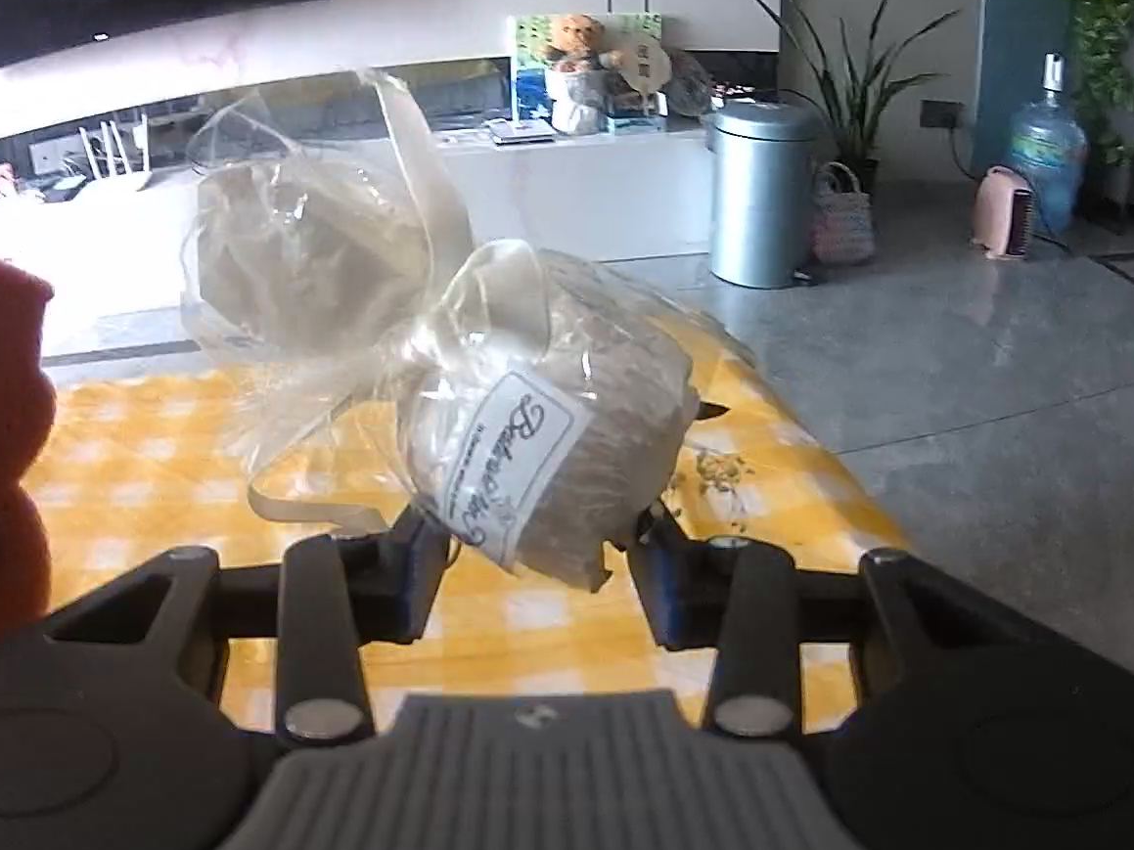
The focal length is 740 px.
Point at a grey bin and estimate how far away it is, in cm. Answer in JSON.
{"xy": [760, 232], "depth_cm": 156.1}
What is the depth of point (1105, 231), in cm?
194.6
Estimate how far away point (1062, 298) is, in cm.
151.0
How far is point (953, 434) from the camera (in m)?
1.074
